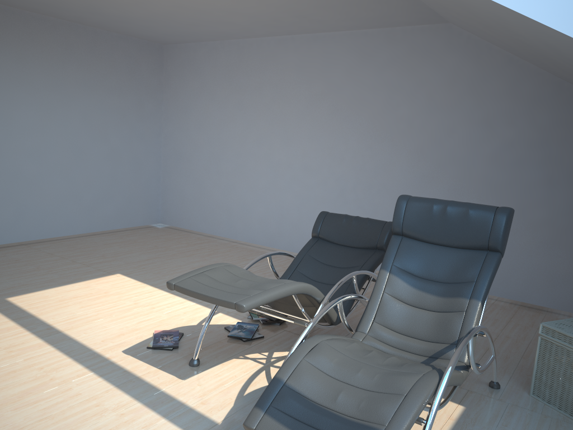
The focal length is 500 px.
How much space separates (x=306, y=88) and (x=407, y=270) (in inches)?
153

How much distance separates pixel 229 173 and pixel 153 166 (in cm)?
149

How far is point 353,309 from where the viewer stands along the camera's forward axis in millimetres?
3785

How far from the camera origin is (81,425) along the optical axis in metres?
2.66

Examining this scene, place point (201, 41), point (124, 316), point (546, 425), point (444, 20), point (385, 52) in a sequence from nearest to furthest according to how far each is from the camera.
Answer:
1. point (546, 425)
2. point (124, 316)
3. point (444, 20)
4. point (385, 52)
5. point (201, 41)

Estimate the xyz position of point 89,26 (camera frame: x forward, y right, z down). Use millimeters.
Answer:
(6830, -2715, -2592)

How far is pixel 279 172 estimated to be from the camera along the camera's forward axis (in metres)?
6.87

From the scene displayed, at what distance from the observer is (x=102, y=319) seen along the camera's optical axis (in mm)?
4132

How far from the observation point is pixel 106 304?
4.50m

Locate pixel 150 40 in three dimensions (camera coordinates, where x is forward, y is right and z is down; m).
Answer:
(7.62, -2.09, -2.68)

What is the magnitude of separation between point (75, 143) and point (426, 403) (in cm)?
620

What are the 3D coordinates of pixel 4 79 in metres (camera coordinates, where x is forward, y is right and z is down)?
(6.02, -3.42, -1.65)

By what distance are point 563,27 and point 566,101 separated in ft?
9.52

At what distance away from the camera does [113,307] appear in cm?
445

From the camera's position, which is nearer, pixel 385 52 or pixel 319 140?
pixel 385 52

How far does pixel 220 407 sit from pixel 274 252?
1.42 meters

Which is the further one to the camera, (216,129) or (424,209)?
(216,129)

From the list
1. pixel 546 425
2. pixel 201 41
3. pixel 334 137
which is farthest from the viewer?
pixel 201 41

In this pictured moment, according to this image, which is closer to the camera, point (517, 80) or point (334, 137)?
point (517, 80)

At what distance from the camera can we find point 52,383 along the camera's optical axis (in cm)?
307

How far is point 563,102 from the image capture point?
486 cm

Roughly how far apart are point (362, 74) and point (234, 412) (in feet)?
14.5

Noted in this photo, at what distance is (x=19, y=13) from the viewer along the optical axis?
606cm
